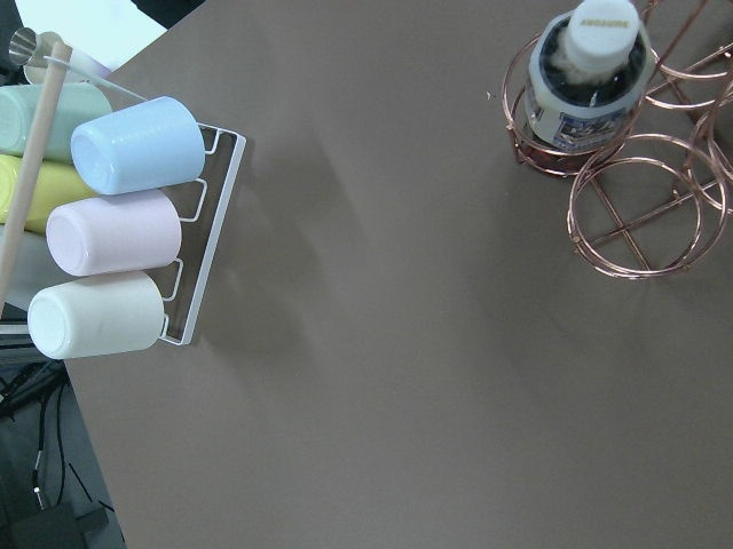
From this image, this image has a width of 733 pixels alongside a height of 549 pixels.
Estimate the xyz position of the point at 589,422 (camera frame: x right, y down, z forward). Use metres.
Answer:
(0.180, 0.118, 0.432)

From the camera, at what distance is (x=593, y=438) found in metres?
0.431

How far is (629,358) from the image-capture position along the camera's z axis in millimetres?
425

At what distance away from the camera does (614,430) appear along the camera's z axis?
1.397 ft

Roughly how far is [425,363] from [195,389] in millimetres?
250

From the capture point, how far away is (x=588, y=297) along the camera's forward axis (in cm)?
43.6

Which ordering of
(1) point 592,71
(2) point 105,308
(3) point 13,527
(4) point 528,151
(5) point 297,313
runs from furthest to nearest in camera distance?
(3) point 13,527 > (5) point 297,313 > (2) point 105,308 > (4) point 528,151 > (1) point 592,71

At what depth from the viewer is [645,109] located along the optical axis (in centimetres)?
42.9

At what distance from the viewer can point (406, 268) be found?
0.489m

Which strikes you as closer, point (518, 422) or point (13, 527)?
point (518, 422)

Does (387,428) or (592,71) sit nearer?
(592,71)

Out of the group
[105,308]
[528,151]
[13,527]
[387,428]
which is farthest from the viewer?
[13,527]

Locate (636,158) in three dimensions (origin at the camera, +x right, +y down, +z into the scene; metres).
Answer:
(0.215, -0.096, 0.426)

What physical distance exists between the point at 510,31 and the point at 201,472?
523 mm

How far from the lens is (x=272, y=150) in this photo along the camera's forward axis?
21.31 inches

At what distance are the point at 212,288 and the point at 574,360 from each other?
358 mm

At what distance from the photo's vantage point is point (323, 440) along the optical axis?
0.510 meters

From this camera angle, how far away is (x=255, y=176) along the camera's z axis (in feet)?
1.792

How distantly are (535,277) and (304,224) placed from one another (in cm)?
22.4

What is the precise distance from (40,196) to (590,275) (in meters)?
0.473

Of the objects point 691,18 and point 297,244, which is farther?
point 297,244

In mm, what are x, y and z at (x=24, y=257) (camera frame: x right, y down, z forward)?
(-296, -17, 460)

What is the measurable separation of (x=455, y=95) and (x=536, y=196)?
0.118m
